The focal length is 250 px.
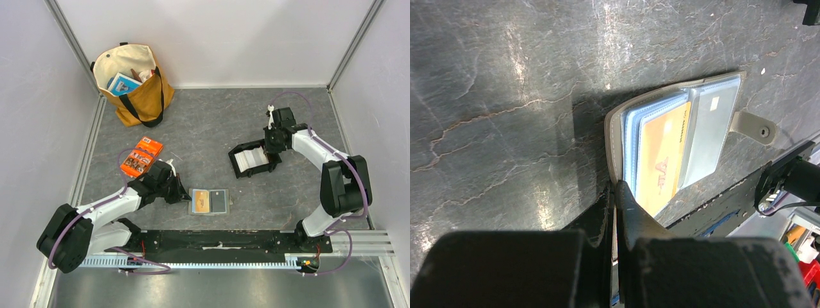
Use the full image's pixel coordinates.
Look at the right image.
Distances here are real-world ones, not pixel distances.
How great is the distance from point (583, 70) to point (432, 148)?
7.5 centimetres

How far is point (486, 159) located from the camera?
0.12 m

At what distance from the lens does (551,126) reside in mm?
129

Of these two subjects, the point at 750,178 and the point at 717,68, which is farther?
the point at 750,178

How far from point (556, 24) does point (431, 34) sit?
0.153 ft

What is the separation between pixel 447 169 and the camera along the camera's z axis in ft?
0.35

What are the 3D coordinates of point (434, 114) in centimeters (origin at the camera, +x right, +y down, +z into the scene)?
(-7.1, -1.6, 9.6)

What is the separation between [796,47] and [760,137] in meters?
0.13

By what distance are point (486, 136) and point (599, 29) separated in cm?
7.3

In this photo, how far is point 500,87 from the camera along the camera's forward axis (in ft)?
0.35

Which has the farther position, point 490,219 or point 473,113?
point 490,219

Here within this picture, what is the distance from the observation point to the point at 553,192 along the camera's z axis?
0.491 ft

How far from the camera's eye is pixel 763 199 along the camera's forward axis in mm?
423

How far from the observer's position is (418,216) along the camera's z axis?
0.11 metres

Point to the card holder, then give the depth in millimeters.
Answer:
[714,121], 209 millimeters

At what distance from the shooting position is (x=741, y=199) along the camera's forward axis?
38.0 centimetres

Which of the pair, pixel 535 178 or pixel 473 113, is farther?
pixel 535 178

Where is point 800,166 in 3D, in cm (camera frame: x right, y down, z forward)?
(30.8, 2.1, 42.1)
